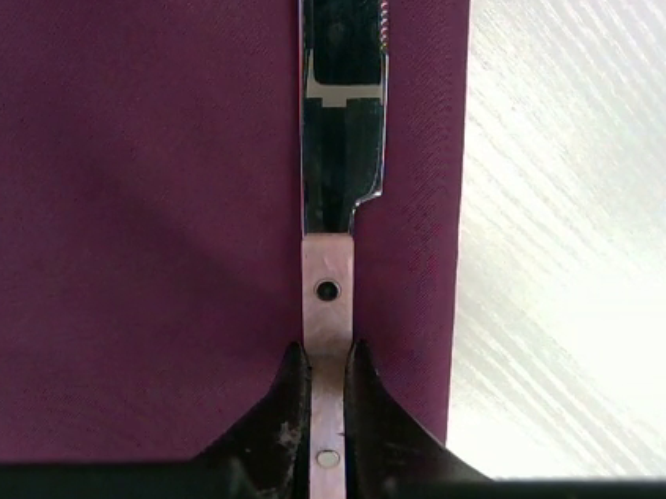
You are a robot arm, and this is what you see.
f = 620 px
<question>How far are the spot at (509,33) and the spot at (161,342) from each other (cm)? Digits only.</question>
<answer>11</answer>
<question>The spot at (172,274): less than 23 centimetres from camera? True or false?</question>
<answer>true</answer>
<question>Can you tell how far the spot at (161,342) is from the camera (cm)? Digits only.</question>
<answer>14</answer>
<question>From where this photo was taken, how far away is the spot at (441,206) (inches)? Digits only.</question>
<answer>6</answer>
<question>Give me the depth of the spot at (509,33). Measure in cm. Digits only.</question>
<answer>14</answer>
